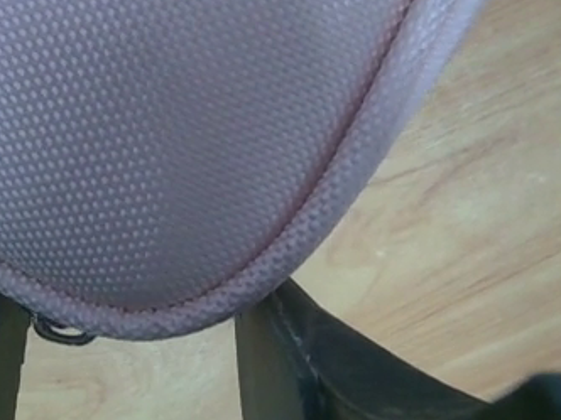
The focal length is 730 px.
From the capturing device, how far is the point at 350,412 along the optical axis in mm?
68

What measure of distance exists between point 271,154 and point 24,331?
0.212 ft

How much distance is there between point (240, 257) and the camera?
112mm

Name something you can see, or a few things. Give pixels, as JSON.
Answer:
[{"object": "small metal ring", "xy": [65, 331]}]

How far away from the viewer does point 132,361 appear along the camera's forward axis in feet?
0.701

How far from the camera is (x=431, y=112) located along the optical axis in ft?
0.641

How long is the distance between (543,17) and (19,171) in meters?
0.140

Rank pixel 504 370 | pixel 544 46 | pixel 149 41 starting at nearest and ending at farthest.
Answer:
pixel 149 41 → pixel 544 46 → pixel 504 370

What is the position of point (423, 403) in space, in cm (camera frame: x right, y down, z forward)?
(1.3, 1.9, 7.4)

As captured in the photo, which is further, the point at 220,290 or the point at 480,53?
the point at 480,53

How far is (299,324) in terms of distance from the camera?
0.333 feet

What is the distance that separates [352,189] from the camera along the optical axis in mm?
111

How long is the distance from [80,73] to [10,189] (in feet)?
0.070

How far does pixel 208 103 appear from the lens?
0.104m

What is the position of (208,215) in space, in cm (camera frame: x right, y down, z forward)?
(-1.1, 0.1, 10.9)

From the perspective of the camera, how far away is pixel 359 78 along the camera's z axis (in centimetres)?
10.6

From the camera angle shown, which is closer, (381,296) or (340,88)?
(340,88)
